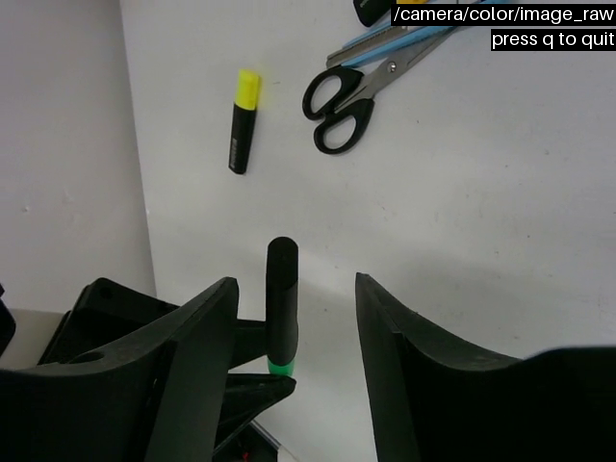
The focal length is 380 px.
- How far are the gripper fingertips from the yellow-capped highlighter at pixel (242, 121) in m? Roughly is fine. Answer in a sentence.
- I'd put it at 0.27 meters.
